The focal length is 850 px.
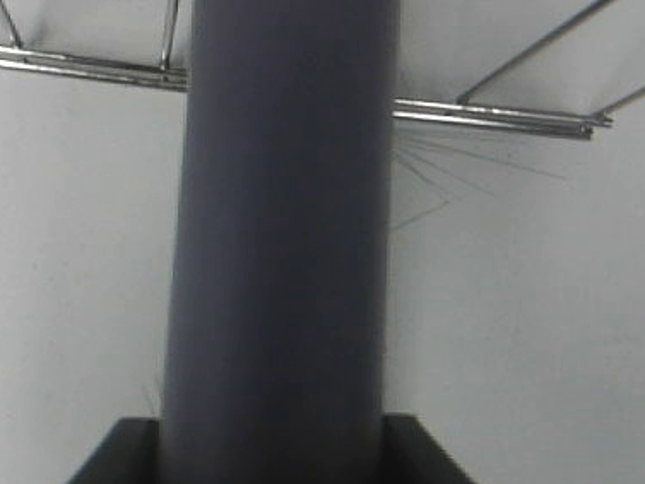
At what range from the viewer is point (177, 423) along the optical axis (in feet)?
0.335

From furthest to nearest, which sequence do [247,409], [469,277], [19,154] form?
1. [469,277]
2. [19,154]
3. [247,409]

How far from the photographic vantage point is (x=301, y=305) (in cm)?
10.0

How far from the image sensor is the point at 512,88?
229 millimetres

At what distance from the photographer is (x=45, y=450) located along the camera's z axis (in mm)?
203

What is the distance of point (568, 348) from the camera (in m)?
0.231

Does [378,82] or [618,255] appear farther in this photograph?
[618,255]

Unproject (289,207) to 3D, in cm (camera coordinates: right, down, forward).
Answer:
(-0.4, -0.4, 10.2)

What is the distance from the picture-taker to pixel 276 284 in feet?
0.329

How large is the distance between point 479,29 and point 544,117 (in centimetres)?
2.8

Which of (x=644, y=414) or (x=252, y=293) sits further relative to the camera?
(x=644, y=414)

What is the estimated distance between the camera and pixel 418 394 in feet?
0.729

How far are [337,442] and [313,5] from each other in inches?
2.07

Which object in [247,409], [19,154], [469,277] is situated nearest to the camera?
[247,409]

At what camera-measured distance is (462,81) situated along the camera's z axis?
0.744 ft

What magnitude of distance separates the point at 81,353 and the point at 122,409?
0.017m

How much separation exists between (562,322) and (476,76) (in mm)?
68

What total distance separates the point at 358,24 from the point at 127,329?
4.86 inches

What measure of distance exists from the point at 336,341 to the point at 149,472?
1.08 inches

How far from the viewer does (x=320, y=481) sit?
9.9 centimetres

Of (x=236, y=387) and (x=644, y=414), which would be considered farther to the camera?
(x=644, y=414)

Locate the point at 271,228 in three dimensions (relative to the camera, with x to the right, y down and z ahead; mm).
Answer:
(-6, -2, 101)

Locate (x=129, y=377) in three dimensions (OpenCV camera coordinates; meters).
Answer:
(-0.048, 0.033, 0.208)
